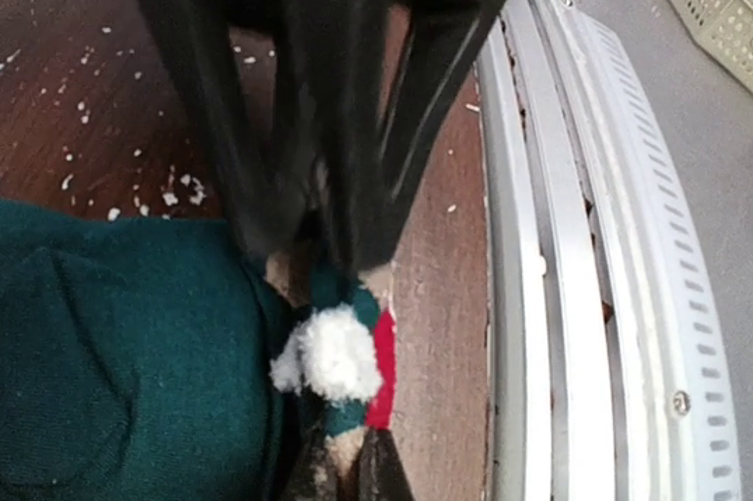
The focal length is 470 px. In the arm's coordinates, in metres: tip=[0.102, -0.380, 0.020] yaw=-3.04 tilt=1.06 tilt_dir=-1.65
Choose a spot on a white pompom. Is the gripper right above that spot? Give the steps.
White pompom: at (335, 351)
Spot straight below the gripper: (348, 448)
Gap right in the picture ≈ -0.008 m
Gap up in the picture ≈ 0.017 m
Picture right, in the arm's axes = (cos(yaw), sin(yaw)) = (cos(-3.04), sin(-3.04)) = (-0.995, -0.101)
Picture up, in the arm's axes = (-sin(yaw), cos(yaw)) = (0.101, -0.995)
Move = gap right * picture right + gap up * picture up = -0.008 * (-0.995, -0.101) + 0.017 * (0.101, -0.995) = (0.010, -0.016) m
Goal = tip + move = (0.102, -0.380) + (0.010, -0.016) = (0.112, -0.396) m
Distance to move = sqrt(0.010^2 + (-0.016)^2) = 0.019 m
Lined up (within 0.02 m)? 0.019 < 0.02, so yes
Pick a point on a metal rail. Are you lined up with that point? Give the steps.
Metal rail: at (582, 209)
Spot straight below the gripper: (348, 448)
Gap right in the picture ≈ 0.108 m
Gap up in the picture ≈ 0.095 m
Picture right, in the arm's axes = (cos(yaw), sin(yaw)) = (cos(-3.04), sin(-3.04)) = (-0.995, -0.101)
Picture up, in the arm's axes = (-sin(yaw), cos(yaw)) = (0.101, -0.995)
Move = gap right * picture right + gap up * picture up = 0.108 * (-0.995, -0.101) + 0.095 * (0.101, -0.995) = (-0.098, -0.105) m
Goal = tip + move = (0.102, -0.380) + (-0.098, -0.105) = (0.004, -0.485) m
Distance to move = sqrt((-0.098)^2 + (-0.105)^2) = 0.144 m
Lined up (within 0.02 m)? 0.144 >= 0.02, so no
